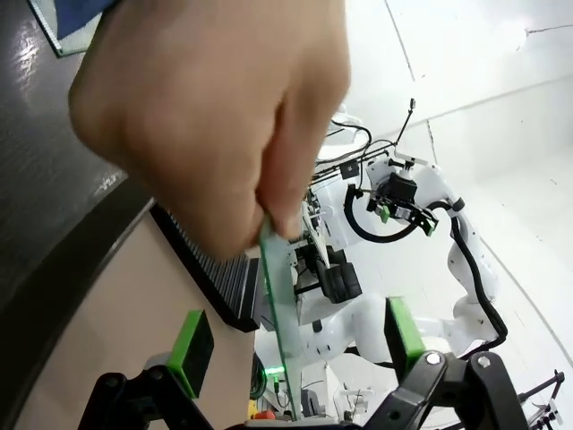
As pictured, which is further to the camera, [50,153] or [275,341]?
[275,341]

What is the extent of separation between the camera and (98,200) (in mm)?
321

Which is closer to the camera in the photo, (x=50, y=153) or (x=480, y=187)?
(x=50, y=153)

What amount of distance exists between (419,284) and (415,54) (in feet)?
9.427

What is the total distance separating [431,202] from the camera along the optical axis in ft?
2.490

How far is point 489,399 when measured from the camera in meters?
0.073

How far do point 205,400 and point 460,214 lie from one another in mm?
725

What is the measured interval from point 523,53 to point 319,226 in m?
4.030

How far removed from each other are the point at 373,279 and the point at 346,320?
335.9 cm

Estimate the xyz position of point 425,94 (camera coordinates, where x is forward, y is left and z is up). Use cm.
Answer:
(377.8, -182.5, 164.4)

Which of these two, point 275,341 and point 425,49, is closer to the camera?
point 275,341

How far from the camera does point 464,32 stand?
3.295 meters

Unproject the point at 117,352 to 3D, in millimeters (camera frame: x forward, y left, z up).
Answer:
(269, 165, -129)

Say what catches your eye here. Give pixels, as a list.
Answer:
- PCB (282, 322)

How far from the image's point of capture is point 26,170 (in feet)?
0.741

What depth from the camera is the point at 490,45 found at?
333.2 centimetres

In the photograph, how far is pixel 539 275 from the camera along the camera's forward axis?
2.828 meters

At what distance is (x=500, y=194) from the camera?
408.1cm
